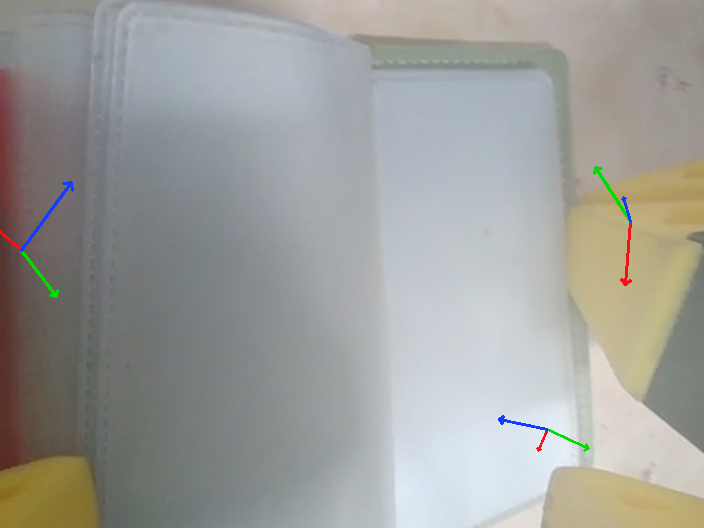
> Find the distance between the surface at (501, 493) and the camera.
Approximately 0.149 m.
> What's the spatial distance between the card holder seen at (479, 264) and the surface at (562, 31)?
Looks like 0.064 m.
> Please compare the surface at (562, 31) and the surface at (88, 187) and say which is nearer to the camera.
That would be the surface at (88, 187).
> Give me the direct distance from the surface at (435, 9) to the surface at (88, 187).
My estimate is 0.086 m.
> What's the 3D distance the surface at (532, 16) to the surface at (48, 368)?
The distance is about 0.128 m.
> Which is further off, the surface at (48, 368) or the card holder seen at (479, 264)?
The card holder seen at (479, 264) sits farther back.
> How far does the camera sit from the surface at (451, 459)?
0.139 m or so.
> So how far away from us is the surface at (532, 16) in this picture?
Around 0.154 m.
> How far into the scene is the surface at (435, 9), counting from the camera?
Looks like 0.139 m.
